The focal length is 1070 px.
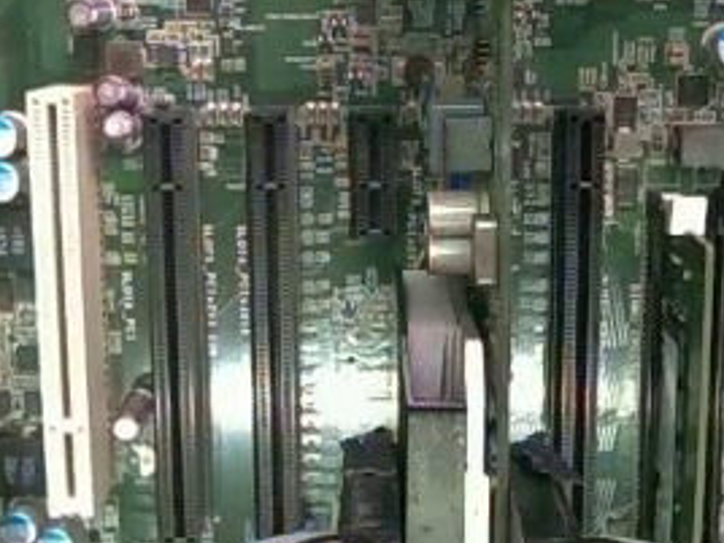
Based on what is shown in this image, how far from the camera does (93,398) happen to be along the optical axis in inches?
8.68

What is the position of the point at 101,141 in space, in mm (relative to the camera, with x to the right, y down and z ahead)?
(-52, -26, 214)

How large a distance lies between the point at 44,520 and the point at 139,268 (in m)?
0.057

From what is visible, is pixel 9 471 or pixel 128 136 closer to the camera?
pixel 128 136

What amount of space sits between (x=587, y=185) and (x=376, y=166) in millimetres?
42

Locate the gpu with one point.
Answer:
(438,479)

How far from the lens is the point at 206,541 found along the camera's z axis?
23.6 cm

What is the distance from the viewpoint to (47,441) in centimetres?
22.0

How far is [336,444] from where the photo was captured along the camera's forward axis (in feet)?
0.753

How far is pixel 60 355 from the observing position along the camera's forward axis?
21.7 centimetres

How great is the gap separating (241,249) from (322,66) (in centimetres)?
4.1

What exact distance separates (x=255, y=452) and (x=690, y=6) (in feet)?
0.419

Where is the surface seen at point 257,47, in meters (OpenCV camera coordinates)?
(-0.021, -0.045, 0.211)

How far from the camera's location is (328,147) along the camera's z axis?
0.215 metres

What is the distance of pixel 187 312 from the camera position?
223 mm

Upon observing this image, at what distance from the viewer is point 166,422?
228 millimetres
